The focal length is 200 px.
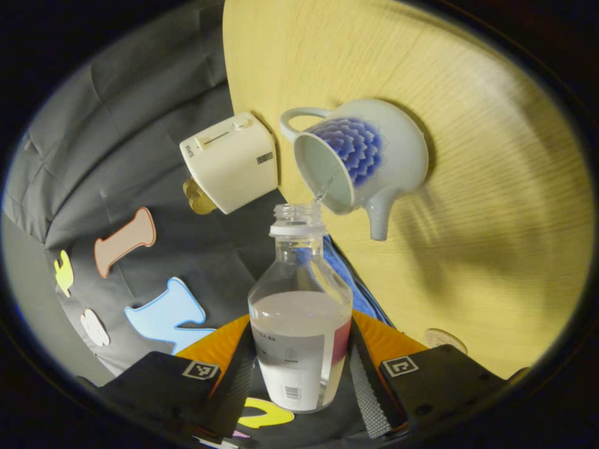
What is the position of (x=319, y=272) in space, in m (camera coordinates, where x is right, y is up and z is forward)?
(0.011, -0.029, 0.104)

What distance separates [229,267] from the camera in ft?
1.60

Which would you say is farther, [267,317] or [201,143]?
[201,143]

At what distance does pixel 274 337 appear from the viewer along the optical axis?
86 millimetres

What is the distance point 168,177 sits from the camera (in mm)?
424

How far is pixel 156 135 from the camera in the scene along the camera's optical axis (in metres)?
0.37

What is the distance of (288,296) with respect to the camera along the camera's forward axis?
0.09m

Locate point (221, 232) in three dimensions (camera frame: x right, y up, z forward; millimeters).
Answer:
(-209, -23, 508)

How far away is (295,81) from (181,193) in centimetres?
45.0

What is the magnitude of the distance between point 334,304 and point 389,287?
22.9cm

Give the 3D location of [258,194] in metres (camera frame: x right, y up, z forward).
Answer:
(-0.094, 0.079, 0.443)

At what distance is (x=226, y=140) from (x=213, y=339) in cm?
30.7

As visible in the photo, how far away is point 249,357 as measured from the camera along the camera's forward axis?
0.293 ft

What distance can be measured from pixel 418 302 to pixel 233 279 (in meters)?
0.43

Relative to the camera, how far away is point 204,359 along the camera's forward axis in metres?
0.07

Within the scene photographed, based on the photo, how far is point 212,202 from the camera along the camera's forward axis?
41.7 cm

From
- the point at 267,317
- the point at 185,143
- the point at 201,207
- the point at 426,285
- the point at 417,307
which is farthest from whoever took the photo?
the point at 201,207

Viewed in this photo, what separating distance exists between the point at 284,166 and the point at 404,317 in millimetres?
403

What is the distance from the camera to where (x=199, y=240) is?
0.49 metres

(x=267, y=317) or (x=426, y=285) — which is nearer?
(x=267, y=317)

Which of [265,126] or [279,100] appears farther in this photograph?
[265,126]

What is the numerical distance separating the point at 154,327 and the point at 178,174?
52.0 cm

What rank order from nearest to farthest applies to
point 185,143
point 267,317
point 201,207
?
point 267,317, point 185,143, point 201,207
